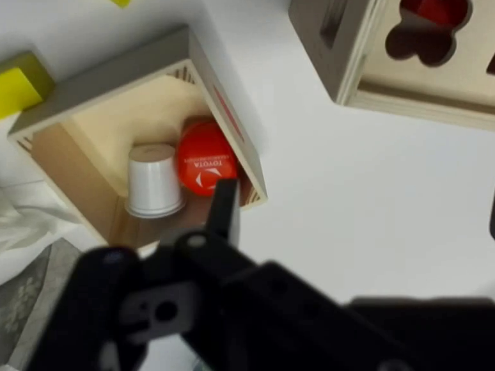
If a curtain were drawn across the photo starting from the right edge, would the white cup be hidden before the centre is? no
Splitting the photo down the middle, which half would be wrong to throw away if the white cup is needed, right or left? left
